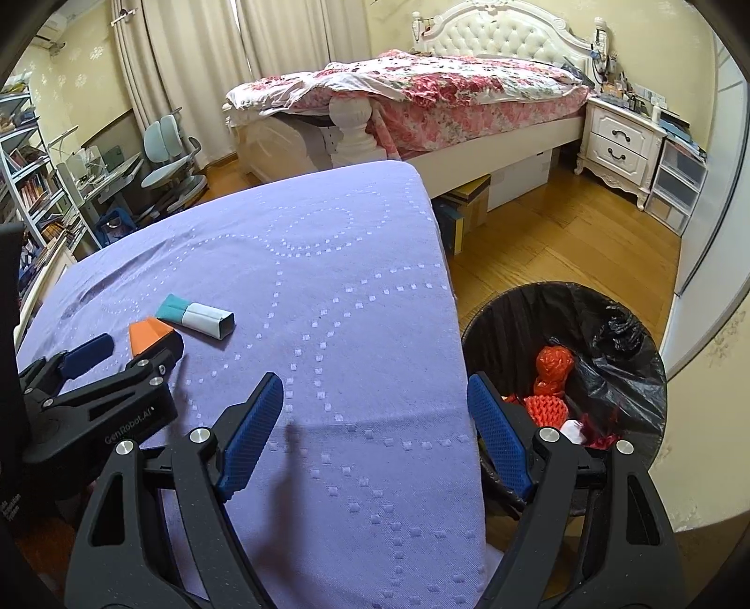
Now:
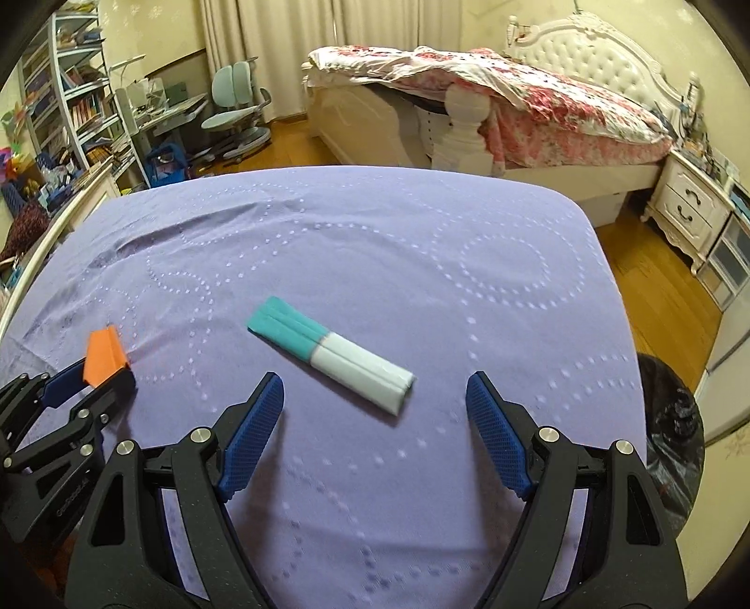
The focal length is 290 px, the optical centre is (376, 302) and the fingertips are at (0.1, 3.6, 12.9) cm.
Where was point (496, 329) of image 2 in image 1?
[296, 273]
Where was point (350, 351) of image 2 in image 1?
[198, 308]
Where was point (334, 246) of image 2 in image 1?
[208, 253]
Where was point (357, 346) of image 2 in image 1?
[205, 305]
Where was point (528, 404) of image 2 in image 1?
[311, 317]
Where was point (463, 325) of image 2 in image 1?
[274, 277]
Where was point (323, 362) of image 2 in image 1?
[186, 319]
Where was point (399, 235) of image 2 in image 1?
[247, 233]
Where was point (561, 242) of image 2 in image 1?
[375, 198]
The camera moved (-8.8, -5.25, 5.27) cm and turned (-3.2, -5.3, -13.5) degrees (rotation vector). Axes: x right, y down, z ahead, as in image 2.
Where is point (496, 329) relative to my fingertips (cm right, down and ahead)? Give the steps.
Match in image 1: (296, 273)
Lens distortion: small
With the camera's turn undone = (296, 273) rotated by (3.2, 5.3, 13.5) degrees = (334, 243)
Disparity in x = 334 − 496 = -162 px
Pixels from centre = 334 − 376 = -42 px
Depth = (focal length × move right − pixels from centre × move ahead) / disparity = (290 × (-8.8) − (-42) × 5.27) / (-162) = (-2552 − (-221.34)) / (-162) = -2330.66 / (-162) = 14.4 cm
Right of the camera ≈ 6.4 cm
Down from the camera ≈ 1.4 cm
From the fingertips = (right, down, depth) − fingertips = (6.4, 1.4, 14.4) − (0.1, 3.6, 12.9) = (6.3, -2.2, 1.5) cm
Between the fingers? no
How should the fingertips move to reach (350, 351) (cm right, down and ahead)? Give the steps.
Match in image 1: (198, 308)
Lens distortion: too large to triangulate
Depth ≈ 12.4 cm
Right of the camera = (x − centre x) × depth / focal length = (350 − 376) × 12.4 / 290 = -1.1 cm
Down from the camera = (y − centre y) × depth / focal length = (351 − 302) × 12.4 / 290 = 2.1 cm
From the fingertips = (right, down, depth) − fingertips = (-1.1, 2.1, 12.4) − (0.1, 3.6, 12.9) = (-1.2, -1.5, -0.5) cm
Between the fingers? maybe
